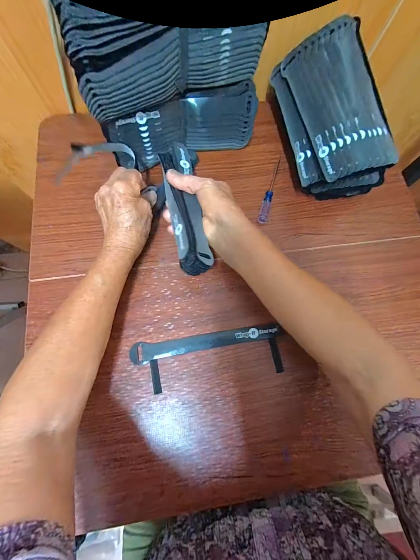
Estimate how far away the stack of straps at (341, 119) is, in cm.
34.2
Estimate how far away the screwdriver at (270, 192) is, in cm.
37.0
